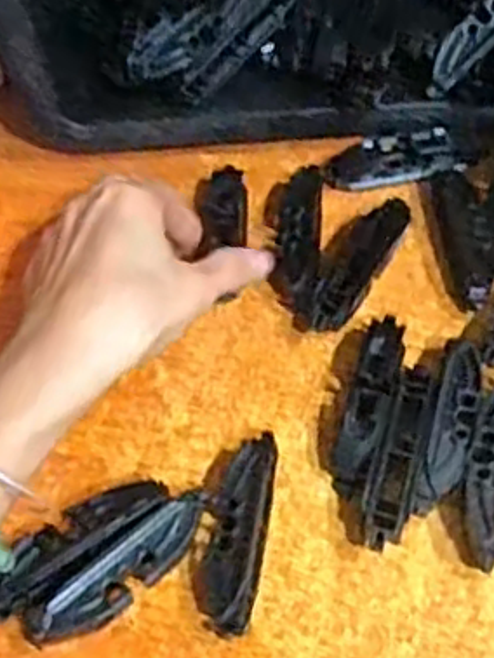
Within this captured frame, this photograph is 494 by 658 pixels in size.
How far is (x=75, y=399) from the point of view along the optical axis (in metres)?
0.365

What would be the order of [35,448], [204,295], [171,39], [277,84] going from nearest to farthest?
1. [35,448]
2. [204,295]
3. [171,39]
4. [277,84]

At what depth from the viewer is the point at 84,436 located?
1.405 feet

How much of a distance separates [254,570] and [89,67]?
0.263 meters

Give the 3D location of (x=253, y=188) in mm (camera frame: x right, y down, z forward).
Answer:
(3, -72, 515)

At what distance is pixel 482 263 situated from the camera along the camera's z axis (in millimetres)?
448

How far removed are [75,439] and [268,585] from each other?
0.104 meters

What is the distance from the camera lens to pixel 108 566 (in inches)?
14.90

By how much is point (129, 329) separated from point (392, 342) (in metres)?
0.119

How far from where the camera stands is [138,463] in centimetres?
41.9

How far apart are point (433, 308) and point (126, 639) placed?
19.5 cm

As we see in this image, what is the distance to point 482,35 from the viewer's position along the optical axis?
18.64 inches

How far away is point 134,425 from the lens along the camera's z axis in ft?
1.405

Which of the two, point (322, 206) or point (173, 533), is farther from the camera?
point (322, 206)

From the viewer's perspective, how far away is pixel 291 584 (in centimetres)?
38.5

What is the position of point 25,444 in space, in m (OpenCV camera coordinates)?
(-0.077, 0.040, 0.354)

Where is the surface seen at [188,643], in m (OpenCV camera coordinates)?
(-0.021, 0.116, 0.375)

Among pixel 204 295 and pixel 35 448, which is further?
pixel 204 295

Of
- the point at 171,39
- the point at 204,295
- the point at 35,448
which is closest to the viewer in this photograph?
the point at 35,448

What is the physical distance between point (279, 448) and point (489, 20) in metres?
0.230

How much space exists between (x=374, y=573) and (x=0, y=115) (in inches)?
12.88

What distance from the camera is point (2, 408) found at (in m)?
0.352

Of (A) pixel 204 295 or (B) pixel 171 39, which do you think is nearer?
(A) pixel 204 295
